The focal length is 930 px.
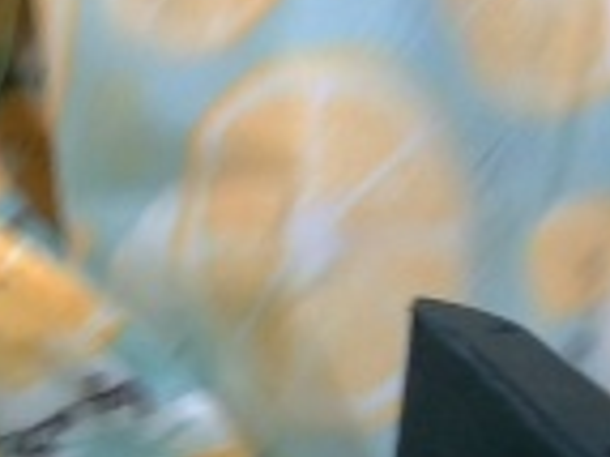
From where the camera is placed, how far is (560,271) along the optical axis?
0.703 feet

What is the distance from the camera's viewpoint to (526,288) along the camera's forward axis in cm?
21.0

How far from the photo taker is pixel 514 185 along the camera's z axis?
21.2 cm

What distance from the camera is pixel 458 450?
3.70 inches

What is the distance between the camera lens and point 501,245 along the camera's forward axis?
0.209 meters

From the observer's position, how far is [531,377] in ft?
0.294

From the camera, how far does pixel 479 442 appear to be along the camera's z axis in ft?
0.296
